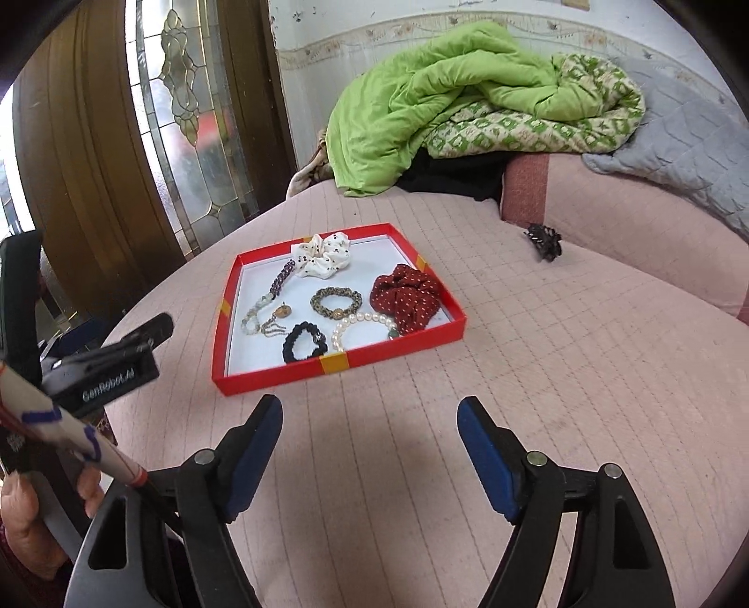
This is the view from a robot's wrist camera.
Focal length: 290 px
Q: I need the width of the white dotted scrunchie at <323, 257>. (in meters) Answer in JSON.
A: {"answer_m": 0.082}
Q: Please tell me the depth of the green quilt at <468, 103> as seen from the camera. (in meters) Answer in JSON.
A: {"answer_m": 0.509}
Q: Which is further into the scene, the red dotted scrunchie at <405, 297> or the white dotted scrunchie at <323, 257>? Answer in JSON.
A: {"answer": "white dotted scrunchie"}
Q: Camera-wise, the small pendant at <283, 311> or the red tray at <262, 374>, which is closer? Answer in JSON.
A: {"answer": "red tray"}
